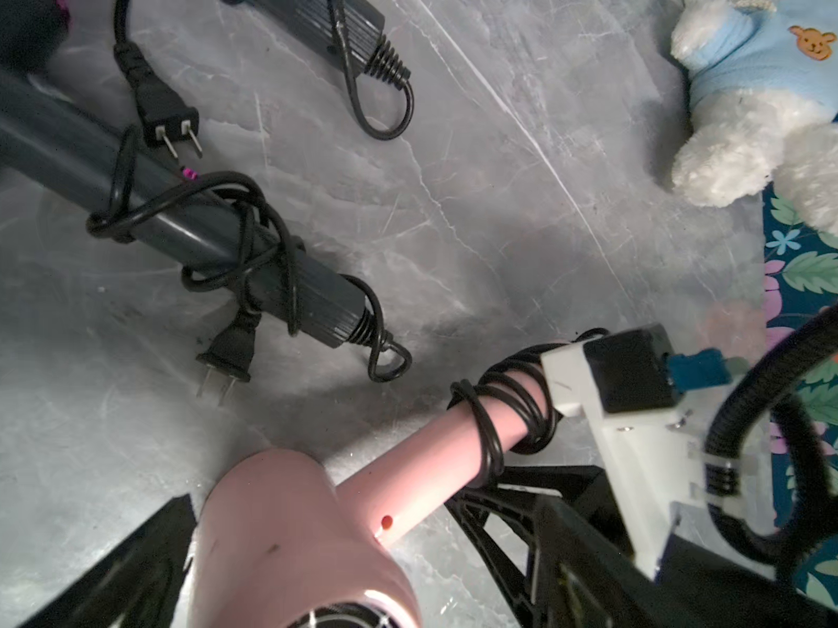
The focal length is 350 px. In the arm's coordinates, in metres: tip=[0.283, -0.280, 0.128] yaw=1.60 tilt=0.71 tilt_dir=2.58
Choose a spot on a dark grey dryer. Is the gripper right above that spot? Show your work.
Dark grey dryer: pixel (48, 142)
Where the gripper would land: (282, 431)
Offset right in the image ≈ -0.096 m
Offset up in the image ≈ 0.112 m
Image right, in the arm's axes = (cos(yaw), sin(yaw)) = (cos(1.60), sin(1.60)) = (-0.029, 1.000)
Image up, in the arm's axes = (-sin(yaw), cos(yaw)) = (-1.000, -0.029)
Move = offset right × image right + offset up × image up = -0.096 × (-0.029, 1.000) + 0.112 × (-1.000, -0.029) = (-0.109, -0.099) m
New position = tip + move = (0.283, -0.280) + (-0.109, -0.099) = (0.174, -0.379) m
Distance to move = √((-0.109)² + (-0.099)²) = 0.147 m
Lined up (within 0.02 m)? 0.147 ≥ 0.02, so no
